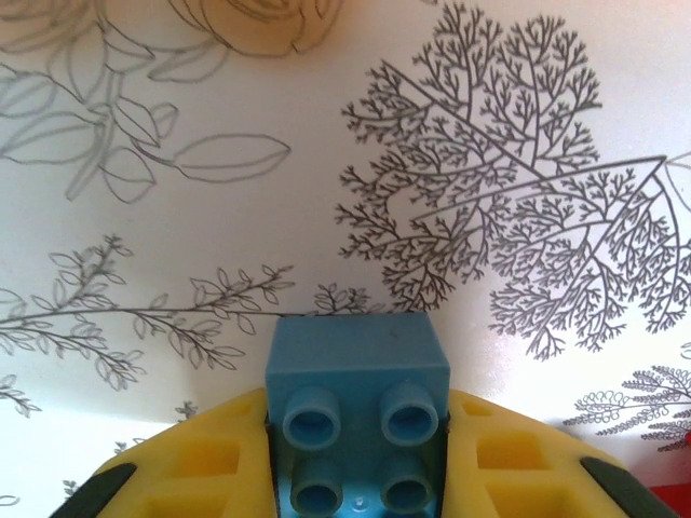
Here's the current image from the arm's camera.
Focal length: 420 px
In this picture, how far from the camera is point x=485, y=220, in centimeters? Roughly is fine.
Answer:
8 cm.
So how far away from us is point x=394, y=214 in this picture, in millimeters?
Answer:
81 mm.
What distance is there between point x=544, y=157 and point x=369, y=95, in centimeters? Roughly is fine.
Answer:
3 cm.
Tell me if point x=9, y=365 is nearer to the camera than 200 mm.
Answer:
Yep.
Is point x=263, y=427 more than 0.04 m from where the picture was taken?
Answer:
Yep.
